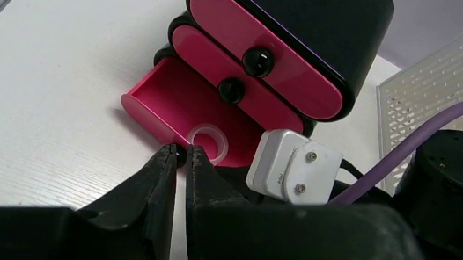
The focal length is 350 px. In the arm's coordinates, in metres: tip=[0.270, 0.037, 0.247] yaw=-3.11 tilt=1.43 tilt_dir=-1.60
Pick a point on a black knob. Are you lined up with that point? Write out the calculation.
Black knob: at (258, 57)
Going straight down, the gripper lands at: (94, 243)
Offset right in the picture ≈ 0.102 m
Offset up in the picture ≈ 0.143 m
Picture right, in the arm's axes = (cos(yaw), sin(yaw)) = (cos(-3.11), sin(-3.11)) = (-1.000, -0.032)
Picture up, in the arm's axes = (-sin(yaw), cos(yaw)) = (0.032, -1.000)
Move = offset right × picture right + offset up × picture up = 0.102 × (-1.000, -0.032) + 0.143 × (0.032, -1.000) = (-0.097, -0.146) m
Target = tip + move = (0.270, 0.037) + (-0.097, -0.146) = (0.173, -0.109) m
Length of the move = √((-0.097)² + (-0.146)²) = 0.175 m
Lined up (within 0.02 m)? 0.175 ≥ 0.02, so no
